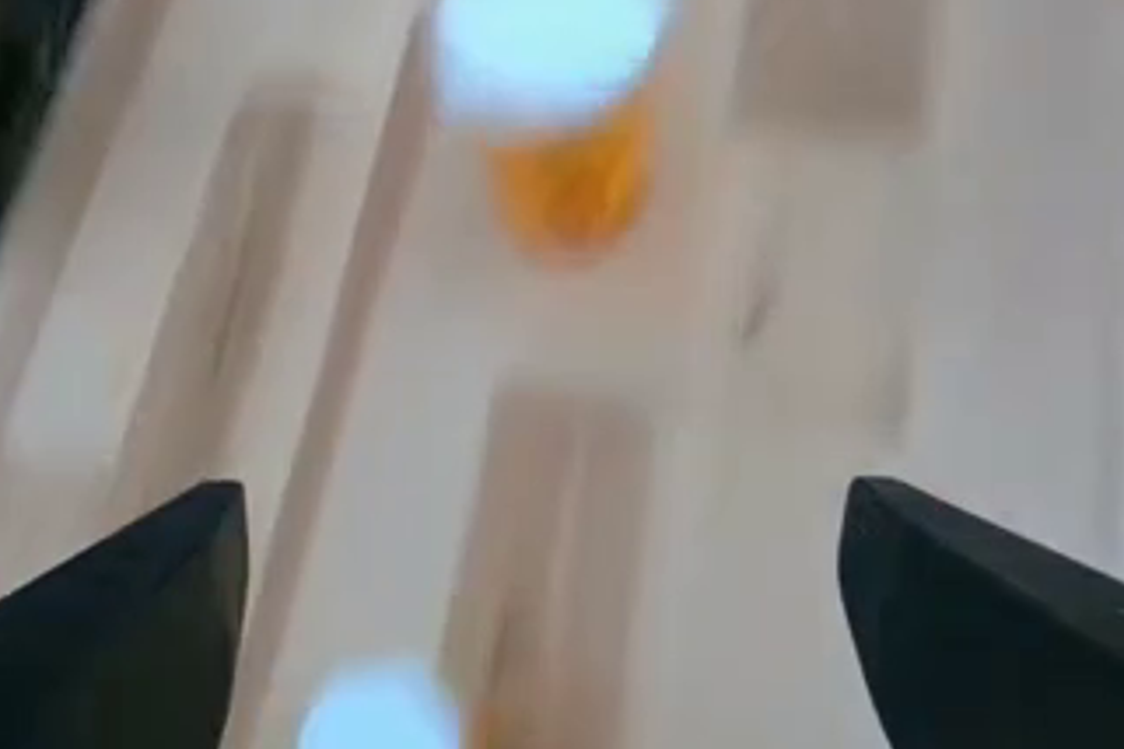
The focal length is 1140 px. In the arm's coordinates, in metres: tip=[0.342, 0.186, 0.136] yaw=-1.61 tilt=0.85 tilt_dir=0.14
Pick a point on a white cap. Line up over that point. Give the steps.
White cap: at (379, 736)
Going straight down, the gripper lands at: (639, 735)
Gap right in the image ≈ -0.039 m
Gap up in the image ≈ -0.007 m
Image right, in the arm's axes = (cos(yaw), sin(yaw)) = (cos(-1.61), sin(-1.61)) = (-0.039, -0.999)
Image up, in the arm's axes = (-sin(yaw), cos(yaw)) = (0.999, -0.039)
Move = gap right × image right + gap up × image up = -0.039 × (-0.039, -0.999) + (-0.007) × (0.999, -0.039) = (-0.005, 0.039) m
Target = tip + move = (0.342, 0.186) + (-0.005, 0.039) = (0.337, 0.225) m
Length of the move = √((-0.005)² + 0.039²) = 0.039 m
Lined up before the move (within 0.02 m)? 0.039 ≥ 0.02, so no
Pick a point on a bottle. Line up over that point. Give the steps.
Bottle: at (551, 19)
Going straight down, the gripper lands at: (639, 735)
Gap right in the image ≈ -0.003 m
Gap up in the image ≈ 0.125 m
Image right, in the arm's axes = (cos(yaw), sin(yaw)) = (cos(-1.61), sin(-1.61)) = (-0.039, -0.999)
Image up, in the arm's axes = (-sin(yaw), cos(yaw)) = (0.999, -0.039)
Move = gap right × image right + gap up × image up = -0.003 × (-0.039, -0.999) + 0.125 × (0.999, -0.039) = (0.125, -0.002) m
Target = tip + move = (0.342, 0.186) + (0.125, -0.002) = (0.467, 0.184) m
Length of the move = √(0.125² + (-0.002)²) = 0.125 m
Lined up before the move (within 0.02 m)? 0.125 ≥ 0.02, so no
